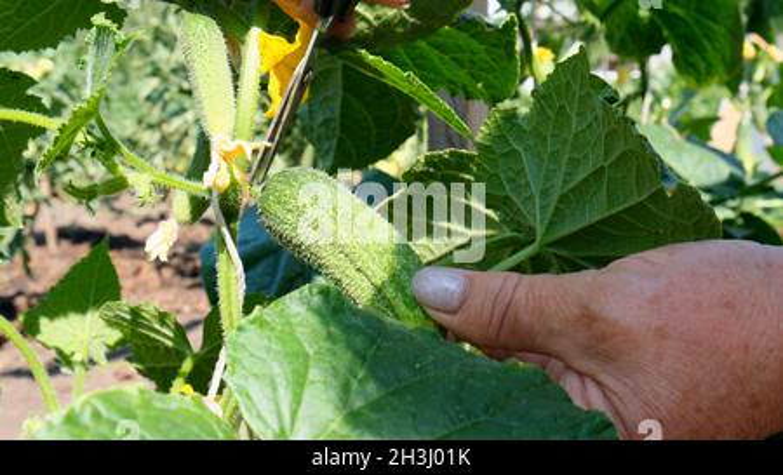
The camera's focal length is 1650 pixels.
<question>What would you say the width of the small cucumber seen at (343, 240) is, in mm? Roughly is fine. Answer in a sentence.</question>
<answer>My estimate is 29 millimetres.</answer>
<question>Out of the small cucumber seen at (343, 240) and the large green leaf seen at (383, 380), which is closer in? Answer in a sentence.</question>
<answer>I'd say the large green leaf.</answer>
